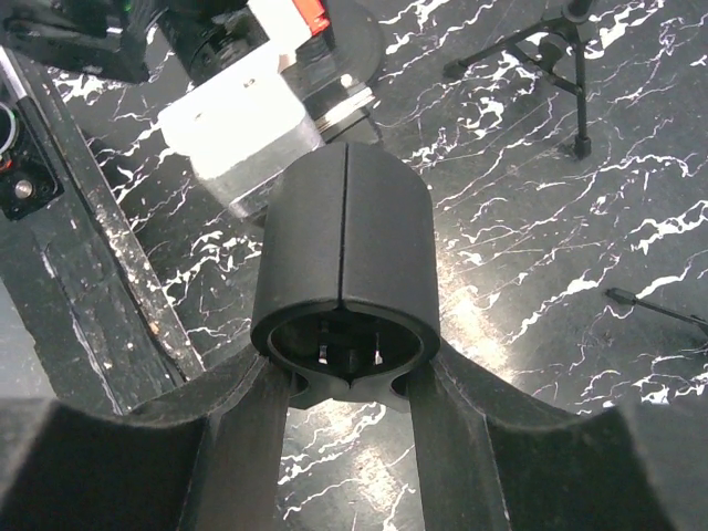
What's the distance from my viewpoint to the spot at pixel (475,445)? about 67mm
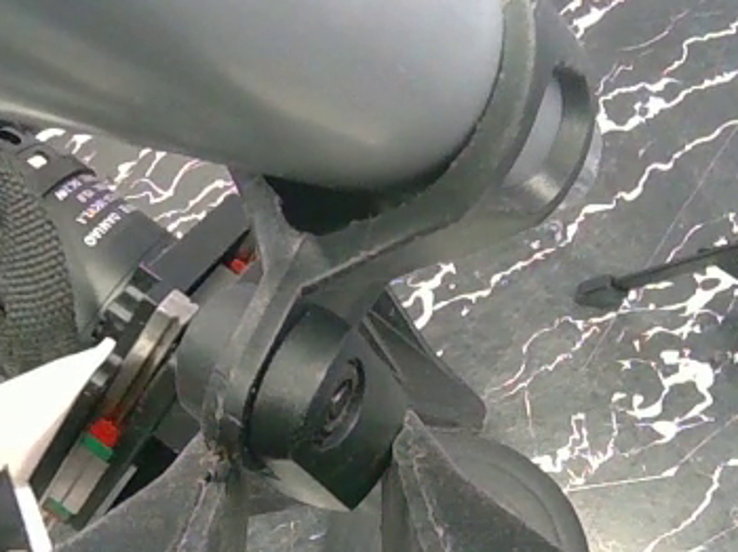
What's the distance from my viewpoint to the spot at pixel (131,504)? about 97mm
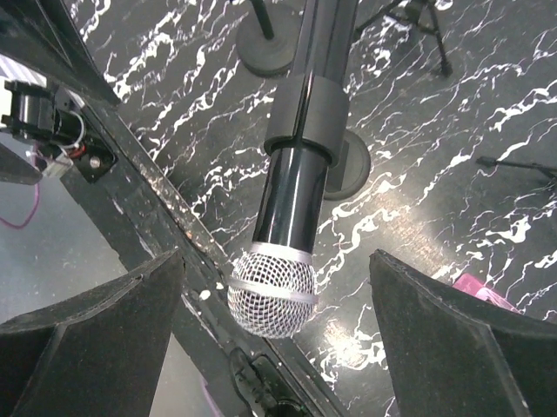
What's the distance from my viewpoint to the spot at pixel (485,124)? about 479mm
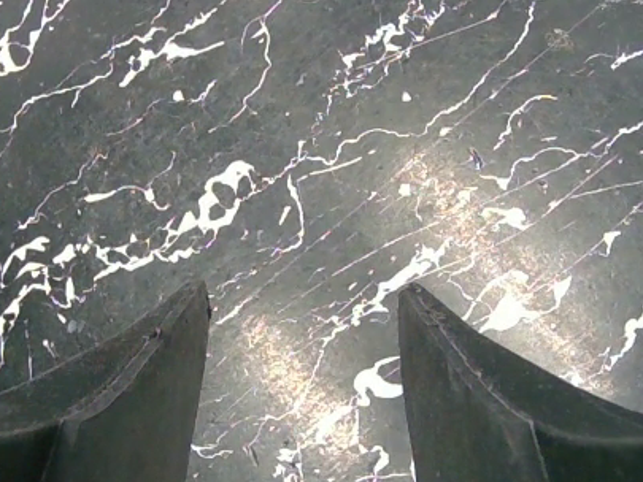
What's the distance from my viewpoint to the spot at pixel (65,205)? about 353mm
